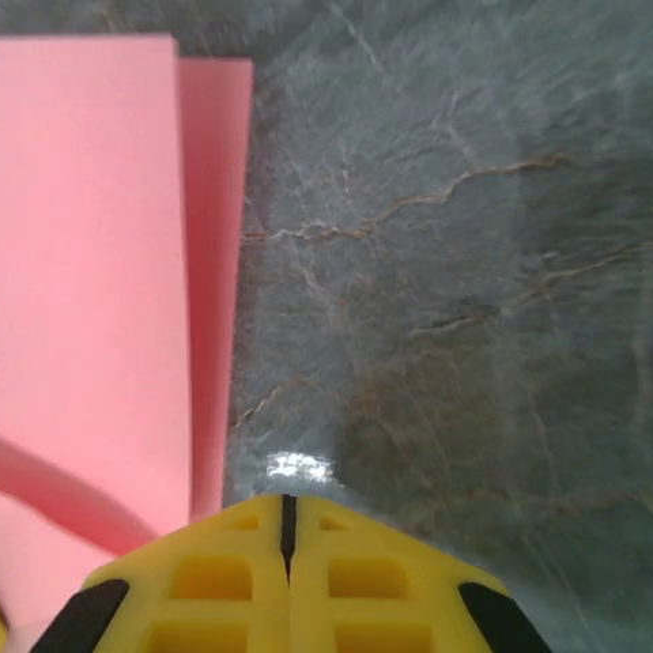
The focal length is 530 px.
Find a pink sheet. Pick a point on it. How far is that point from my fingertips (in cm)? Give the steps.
Where the fingertips would meet: at (296, 522), depth ≈ 9.3 cm
Pink sheet: at (80, 162), depth ≈ 10.8 cm
Ahead = object depth - fingertip depth = 10.8 - 9.3 = 1.5 cm
Right of the fingertips ≈ -4.4 cm
Down from the fingertips ≈ -6.8 cm
Straight-line distance = √(ahead² + right² + down²) = √(1.5² + (-4.4)² + (-6.8)²) = 8.2 cm
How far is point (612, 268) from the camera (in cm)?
7.2
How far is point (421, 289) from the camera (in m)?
0.085
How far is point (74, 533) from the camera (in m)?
0.144
